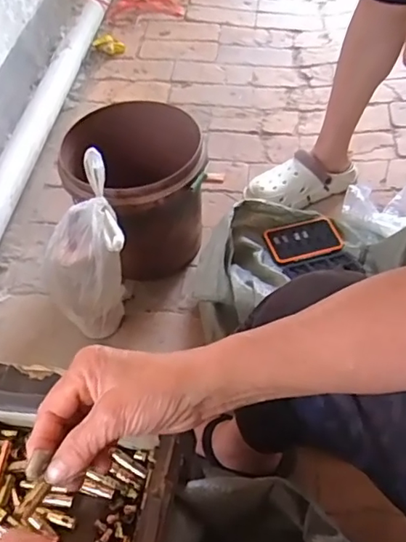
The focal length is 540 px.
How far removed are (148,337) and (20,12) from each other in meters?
0.89

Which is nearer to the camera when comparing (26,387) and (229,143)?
(26,387)

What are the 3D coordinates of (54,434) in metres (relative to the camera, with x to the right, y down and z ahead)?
(-0.098, 0.109, 0.373)

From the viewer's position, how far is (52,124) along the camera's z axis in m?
1.41

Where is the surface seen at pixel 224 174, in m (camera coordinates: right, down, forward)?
(0.052, -0.232, 1.311)

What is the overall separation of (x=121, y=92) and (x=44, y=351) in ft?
2.65

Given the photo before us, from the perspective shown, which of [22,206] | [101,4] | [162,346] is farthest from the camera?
[101,4]

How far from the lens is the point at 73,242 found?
89.6 centimetres

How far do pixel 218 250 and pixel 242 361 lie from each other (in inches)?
17.97

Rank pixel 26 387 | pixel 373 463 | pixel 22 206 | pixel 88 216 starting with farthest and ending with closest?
pixel 22 206, pixel 88 216, pixel 26 387, pixel 373 463

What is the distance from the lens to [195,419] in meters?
0.38

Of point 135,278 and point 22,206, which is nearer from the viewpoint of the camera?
point 135,278

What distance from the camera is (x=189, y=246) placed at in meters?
1.13

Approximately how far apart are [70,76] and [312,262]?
994mm

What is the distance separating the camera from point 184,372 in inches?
14.56

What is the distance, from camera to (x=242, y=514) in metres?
0.58

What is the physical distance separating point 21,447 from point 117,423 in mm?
148

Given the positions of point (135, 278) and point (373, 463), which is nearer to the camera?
point (373, 463)

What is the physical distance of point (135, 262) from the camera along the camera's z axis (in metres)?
1.07

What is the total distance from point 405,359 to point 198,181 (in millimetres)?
635

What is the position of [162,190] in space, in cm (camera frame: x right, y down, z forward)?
(-6.8, -13.8, 93.5)

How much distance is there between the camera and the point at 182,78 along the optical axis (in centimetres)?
157.6

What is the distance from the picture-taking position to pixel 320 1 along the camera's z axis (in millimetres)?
1940
